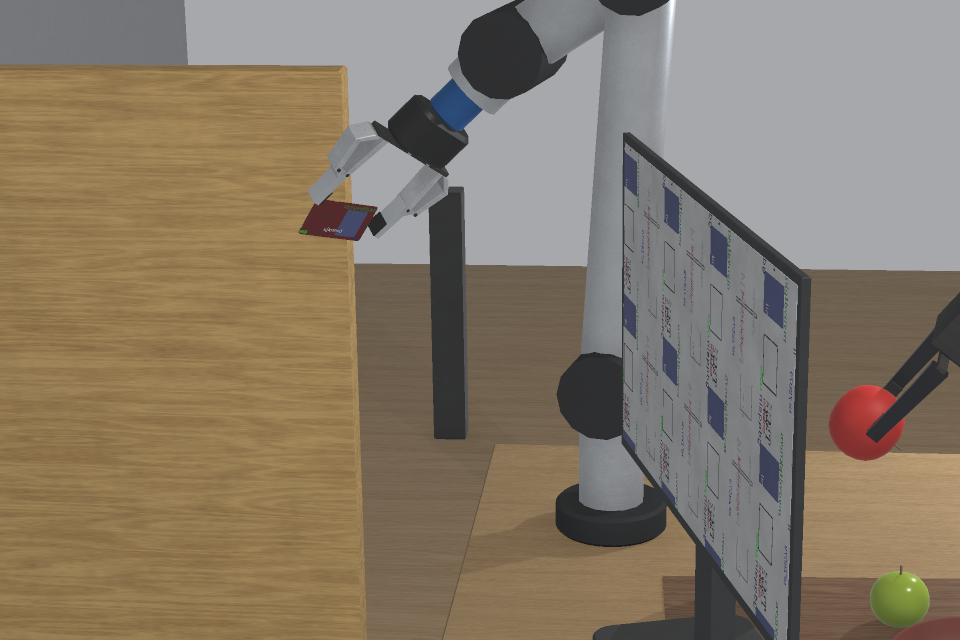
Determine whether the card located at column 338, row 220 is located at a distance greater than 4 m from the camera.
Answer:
No
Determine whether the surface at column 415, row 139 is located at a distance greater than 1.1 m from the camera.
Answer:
Yes
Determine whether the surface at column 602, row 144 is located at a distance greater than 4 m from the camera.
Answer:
No
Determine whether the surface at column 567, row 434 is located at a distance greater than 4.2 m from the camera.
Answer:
Yes
